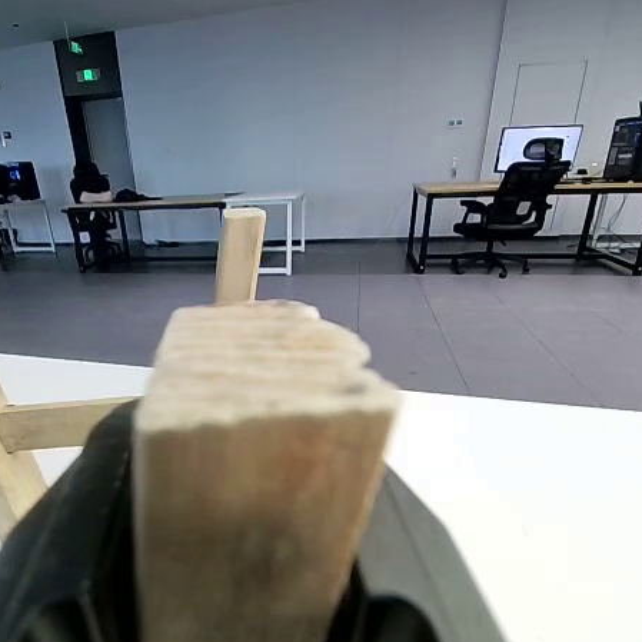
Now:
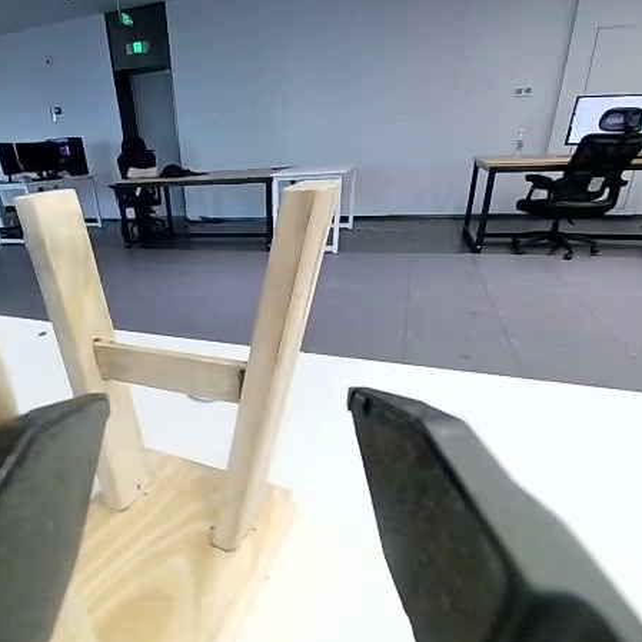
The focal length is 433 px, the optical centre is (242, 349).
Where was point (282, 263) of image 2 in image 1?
moved
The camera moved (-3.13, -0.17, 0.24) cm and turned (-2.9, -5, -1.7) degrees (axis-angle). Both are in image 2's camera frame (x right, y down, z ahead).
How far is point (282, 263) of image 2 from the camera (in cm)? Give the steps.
Same point in image 1: it moved, so can't triangulate
Depth: about 19.3 cm
